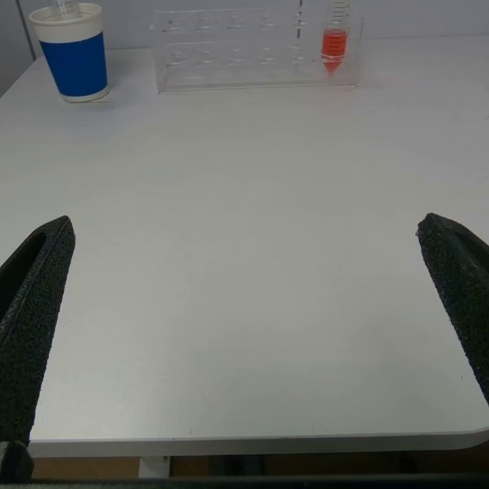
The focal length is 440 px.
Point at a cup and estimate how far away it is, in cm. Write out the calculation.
Location: (68, 36)
Endpoints: (45, 57), (103, 49)
Span in the image = √((103 - 45)² + (57 - 49)²) = 59 px
Real span ≈ 6.4 cm
Distance = focal length · real span / span in the image = 440 · 6.4 / 59 = 47.7 cm
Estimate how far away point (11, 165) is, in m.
0.424
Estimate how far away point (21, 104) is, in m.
0.530
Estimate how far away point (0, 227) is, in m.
0.351
